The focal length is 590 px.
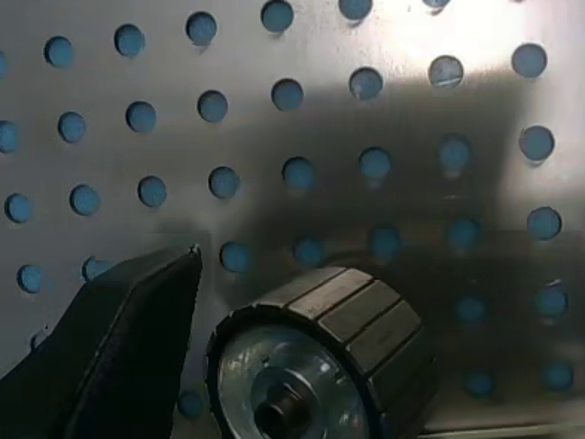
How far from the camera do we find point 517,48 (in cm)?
9.8

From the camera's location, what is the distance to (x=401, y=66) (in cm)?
10.3

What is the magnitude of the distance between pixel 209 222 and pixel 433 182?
0.044m

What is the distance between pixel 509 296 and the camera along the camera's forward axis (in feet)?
0.339

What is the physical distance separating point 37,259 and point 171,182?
1.36 inches

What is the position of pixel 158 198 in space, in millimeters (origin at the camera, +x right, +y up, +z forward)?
(-26, 4, 117)

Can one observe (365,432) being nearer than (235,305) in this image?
Yes

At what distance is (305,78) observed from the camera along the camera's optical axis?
107 millimetres

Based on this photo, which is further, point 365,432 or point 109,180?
point 109,180

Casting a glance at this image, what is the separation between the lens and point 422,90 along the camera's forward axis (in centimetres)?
10.3

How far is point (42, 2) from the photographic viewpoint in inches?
4.52

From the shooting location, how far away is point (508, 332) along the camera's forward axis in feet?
0.342

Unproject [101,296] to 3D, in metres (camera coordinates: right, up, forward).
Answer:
(-0.025, -0.010, 0.078)

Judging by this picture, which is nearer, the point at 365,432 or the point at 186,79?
the point at 365,432

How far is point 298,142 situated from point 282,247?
0.067 ft

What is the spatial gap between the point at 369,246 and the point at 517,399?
39 millimetres

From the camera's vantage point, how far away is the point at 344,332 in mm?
89
